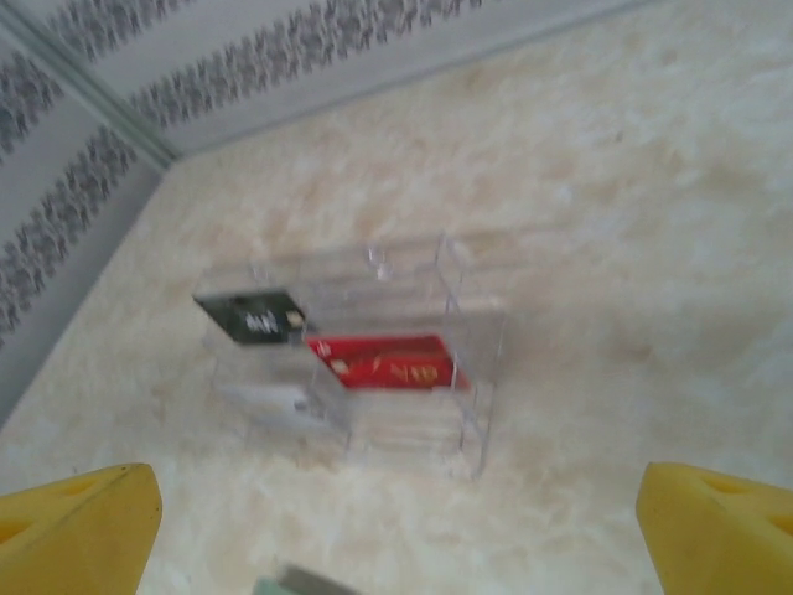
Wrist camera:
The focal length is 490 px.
How much does the wrist need to advance for the fingertips to be even with the black VIP card? Tell me briefly.

22.2 cm forward.

The black VIP card, left of the hand or right of it? Tell me briefly.

Left!

